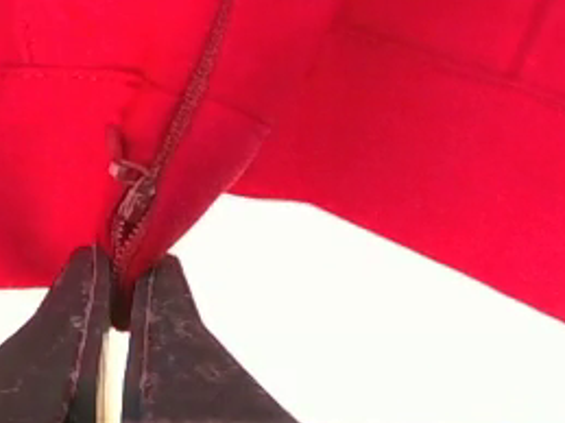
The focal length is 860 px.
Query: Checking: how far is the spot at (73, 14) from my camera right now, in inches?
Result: 6.0
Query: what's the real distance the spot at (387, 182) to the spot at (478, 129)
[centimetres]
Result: 2.0
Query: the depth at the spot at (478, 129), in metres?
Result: 0.172
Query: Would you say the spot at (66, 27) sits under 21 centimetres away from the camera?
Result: yep
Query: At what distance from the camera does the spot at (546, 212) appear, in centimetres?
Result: 17.3
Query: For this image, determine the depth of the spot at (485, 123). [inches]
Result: 6.7
